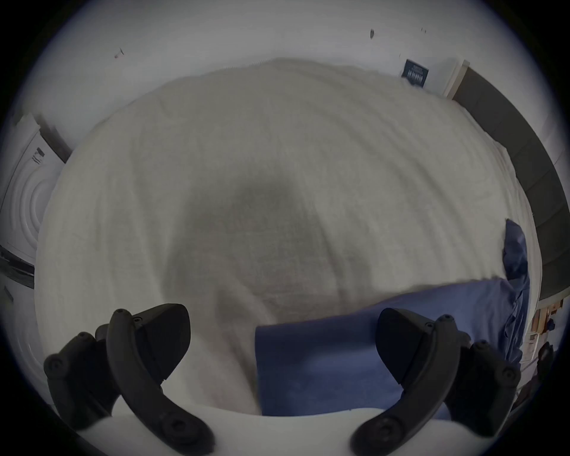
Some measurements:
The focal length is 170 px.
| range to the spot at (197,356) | 10.0 centimeters |
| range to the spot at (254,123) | 20.3 centimeters |
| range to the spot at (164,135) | 20.6 centimeters |
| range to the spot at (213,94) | 26.0 centimeters |
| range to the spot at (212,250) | 13.4 centimeters |
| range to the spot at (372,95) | 26.7 centimeters |
